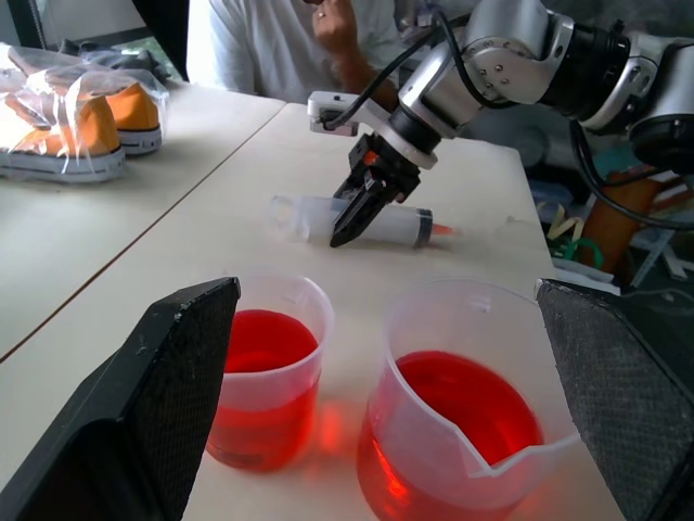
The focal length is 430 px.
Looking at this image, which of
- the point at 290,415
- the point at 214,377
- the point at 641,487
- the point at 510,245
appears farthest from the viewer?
the point at 510,245

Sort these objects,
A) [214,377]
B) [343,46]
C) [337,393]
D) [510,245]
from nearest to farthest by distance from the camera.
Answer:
[214,377] < [337,393] < [510,245] < [343,46]

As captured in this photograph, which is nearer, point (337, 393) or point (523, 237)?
point (337, 393)

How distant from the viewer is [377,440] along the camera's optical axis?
19.3 cm

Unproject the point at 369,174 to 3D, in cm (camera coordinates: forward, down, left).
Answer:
(36.3, -7.7, -2.2)

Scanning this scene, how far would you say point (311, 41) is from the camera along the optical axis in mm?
876

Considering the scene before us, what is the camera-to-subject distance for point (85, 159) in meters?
0.41

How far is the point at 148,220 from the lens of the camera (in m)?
0.40

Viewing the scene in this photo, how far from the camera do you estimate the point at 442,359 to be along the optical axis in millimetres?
241

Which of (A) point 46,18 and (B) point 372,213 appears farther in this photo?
(A) point 46,18

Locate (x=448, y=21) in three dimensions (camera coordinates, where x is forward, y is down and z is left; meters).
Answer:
(0.314, -0.181, -0.078)

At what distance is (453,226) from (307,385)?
30.7 centimetres

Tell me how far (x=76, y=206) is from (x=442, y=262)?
0.35m

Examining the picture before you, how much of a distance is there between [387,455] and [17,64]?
19.74 inches

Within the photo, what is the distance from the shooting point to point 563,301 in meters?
0.09

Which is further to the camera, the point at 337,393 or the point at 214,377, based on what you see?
the point at 337,393

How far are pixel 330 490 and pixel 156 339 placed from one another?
0.20 m

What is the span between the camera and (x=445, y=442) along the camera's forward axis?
0.16 metres

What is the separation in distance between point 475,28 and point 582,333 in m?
0.28

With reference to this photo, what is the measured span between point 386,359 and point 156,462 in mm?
123

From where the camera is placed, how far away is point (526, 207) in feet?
1.72

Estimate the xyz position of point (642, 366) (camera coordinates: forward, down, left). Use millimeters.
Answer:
(65, 16, -46)

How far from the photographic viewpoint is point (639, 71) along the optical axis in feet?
0.92
